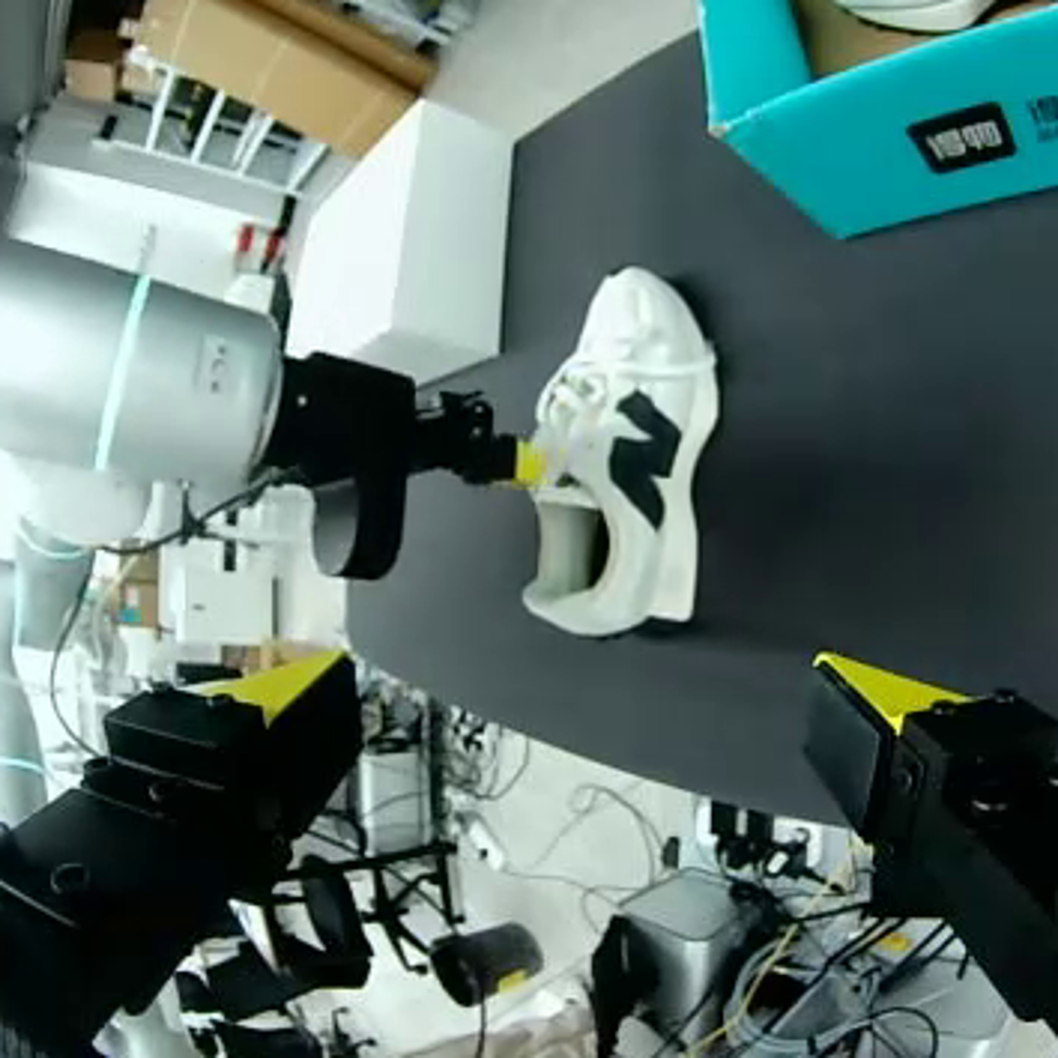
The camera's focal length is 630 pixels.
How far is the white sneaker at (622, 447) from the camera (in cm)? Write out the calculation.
True span: about 27.4 cm
Edge pixels: (598, 634), (645, 273)
Span in the image = sqrt((645 - 598)^2 + (634 - 273)^2) = 364 px
Distance from the camera = focal length * true span / span in the image = 630 * 27.4 / 364 = 47.4 cm
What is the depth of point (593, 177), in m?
0.631
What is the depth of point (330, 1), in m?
2.650
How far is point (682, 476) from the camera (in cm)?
47.5
